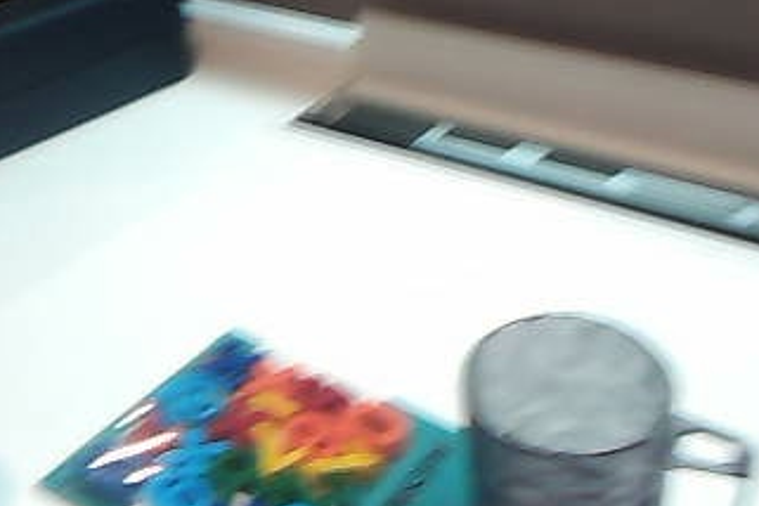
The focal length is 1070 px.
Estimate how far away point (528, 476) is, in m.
0.363
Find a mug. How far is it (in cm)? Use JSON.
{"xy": [578, 431], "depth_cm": 36.8}
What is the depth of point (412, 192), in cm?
69.1
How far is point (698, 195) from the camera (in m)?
0.675
